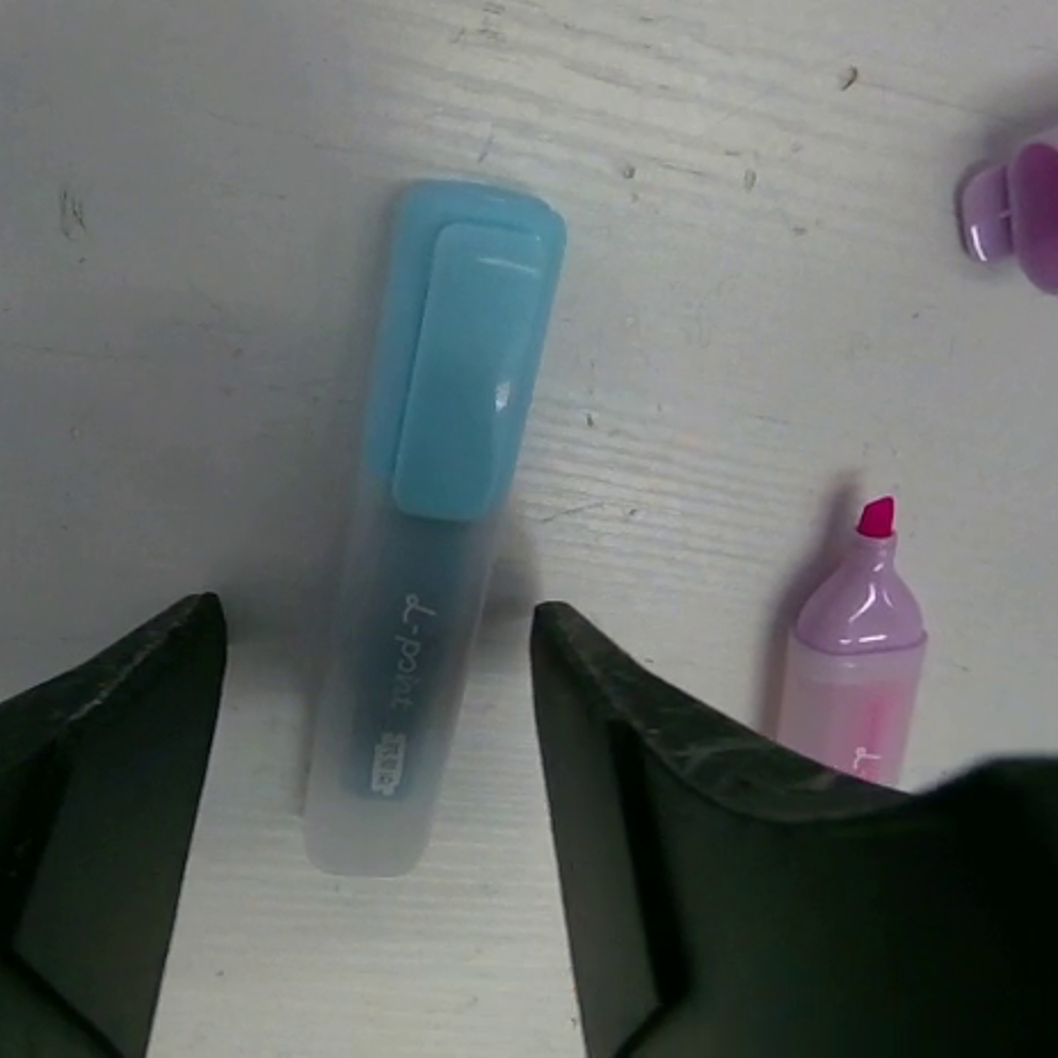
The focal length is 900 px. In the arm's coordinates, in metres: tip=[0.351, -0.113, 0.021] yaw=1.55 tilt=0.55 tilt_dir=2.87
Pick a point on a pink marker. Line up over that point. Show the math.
Pink marker: pixel (860, 640)
Where the gripper would land: (375, 619)
Error right in the image ≈ 0.082 m
Error up in the image ≈ -0.006 m
Image right, in the arm's axes = (cos(yaw), sin(yaw)) = (cos(1.55), sin(1.55)) = (0.021, 1.000)
Image up, in the arm's axes = (-sin(yaw), cos(yaw)) = (-1.000, 0.021)
Move = error right × image right + error up × image up = 0.082 × (0.021, 1.000) + (-0.006) × (-1.000, 0.021) = (0.008, 0.082) m
Target = tip + move = (0.351, -0.113) + (0.008, 0.082) = (0.359, -0.031) m
Length of the move = √(0.008² + 0.082²) = 0.082 m
Lined up already (within 0.02 m)? 0.082 ≥ 0.02, so no
